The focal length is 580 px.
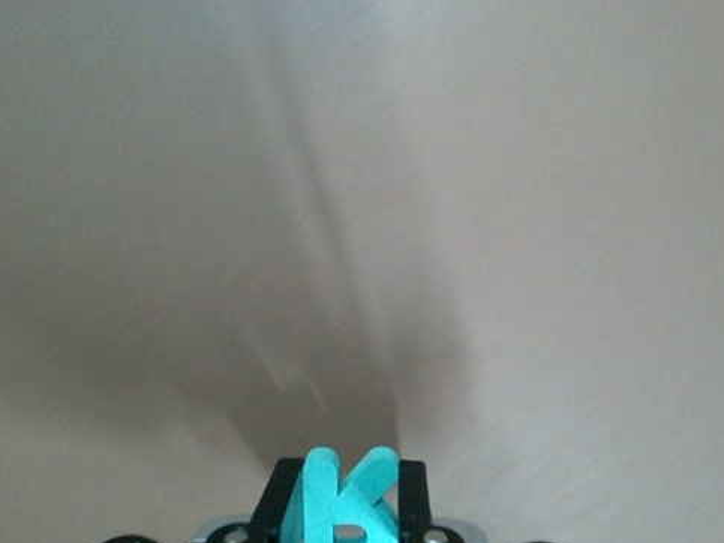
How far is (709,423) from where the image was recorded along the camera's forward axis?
6.62 inches

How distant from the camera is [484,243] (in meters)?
0.17

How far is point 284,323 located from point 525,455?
8.2 cm

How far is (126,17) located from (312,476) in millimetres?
132

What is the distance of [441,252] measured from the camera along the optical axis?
0.546 ft

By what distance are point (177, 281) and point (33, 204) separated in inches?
1.77

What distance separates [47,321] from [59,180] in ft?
0.13

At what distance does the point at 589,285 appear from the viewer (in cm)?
16.6

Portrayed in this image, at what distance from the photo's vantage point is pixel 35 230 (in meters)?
0.17

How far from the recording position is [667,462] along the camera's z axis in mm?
169

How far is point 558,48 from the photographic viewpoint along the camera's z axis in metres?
0.16

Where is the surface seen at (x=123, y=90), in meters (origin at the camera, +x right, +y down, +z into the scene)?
(-0.066, -0.050, 0.164)

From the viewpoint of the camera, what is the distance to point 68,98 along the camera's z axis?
0.17 m

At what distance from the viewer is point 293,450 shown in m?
0.17

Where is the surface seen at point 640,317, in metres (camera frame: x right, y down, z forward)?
(0.082, 0.013, 0.167)

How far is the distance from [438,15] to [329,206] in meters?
0.06

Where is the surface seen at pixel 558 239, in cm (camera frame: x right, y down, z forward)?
(5.7, -0.9, 16.6)

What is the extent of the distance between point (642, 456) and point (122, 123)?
0.589ft
